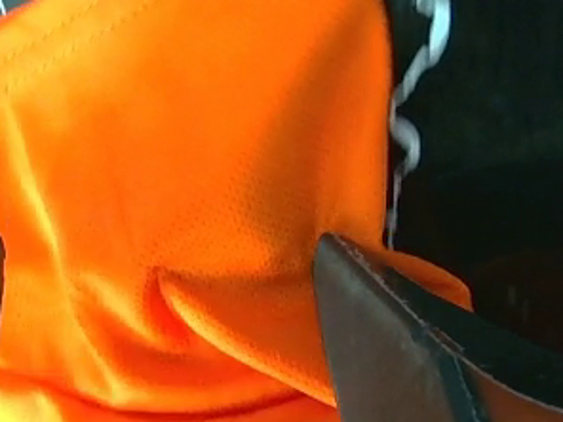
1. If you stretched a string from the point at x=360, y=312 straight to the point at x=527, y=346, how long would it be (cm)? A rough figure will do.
It's about 3 centimeters.
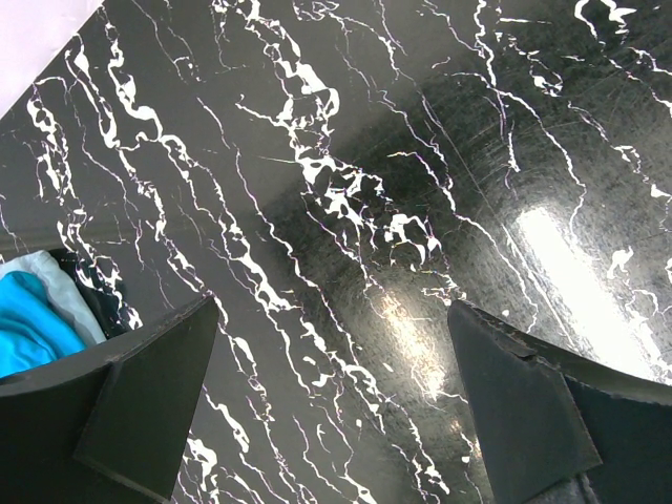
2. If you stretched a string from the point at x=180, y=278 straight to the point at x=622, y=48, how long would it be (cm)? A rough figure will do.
It's about 39 centimeters.
